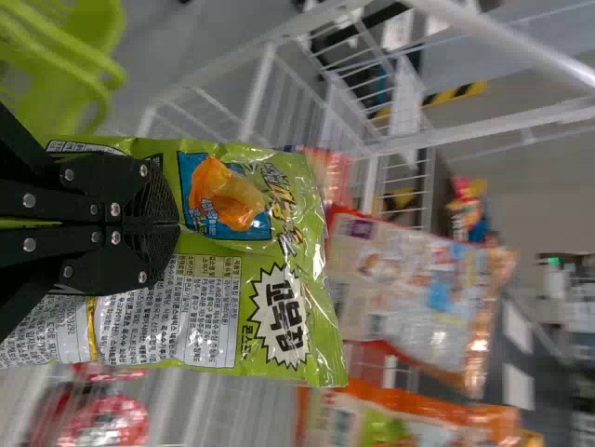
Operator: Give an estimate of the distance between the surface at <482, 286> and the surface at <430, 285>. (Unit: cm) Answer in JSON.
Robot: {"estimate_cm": 5.3}
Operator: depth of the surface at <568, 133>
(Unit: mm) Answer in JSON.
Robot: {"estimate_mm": 1433}
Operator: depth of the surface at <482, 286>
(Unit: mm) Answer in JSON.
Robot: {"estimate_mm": 388}
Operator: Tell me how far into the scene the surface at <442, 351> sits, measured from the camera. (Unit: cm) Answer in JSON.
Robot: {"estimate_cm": 37.9}
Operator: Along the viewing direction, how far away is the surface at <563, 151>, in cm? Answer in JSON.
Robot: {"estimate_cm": 148.0}
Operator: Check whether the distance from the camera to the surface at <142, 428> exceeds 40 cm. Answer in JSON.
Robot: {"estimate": true}
